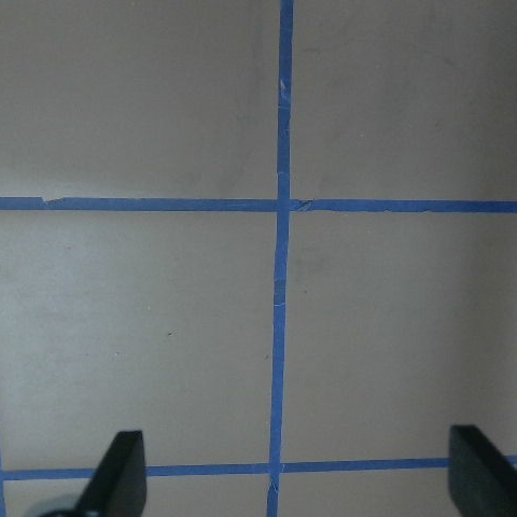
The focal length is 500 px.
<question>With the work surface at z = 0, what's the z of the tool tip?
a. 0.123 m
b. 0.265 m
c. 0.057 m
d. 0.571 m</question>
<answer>b. 0.265 m</answer>
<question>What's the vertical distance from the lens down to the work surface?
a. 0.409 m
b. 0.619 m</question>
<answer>a. 0.409 m</answer>
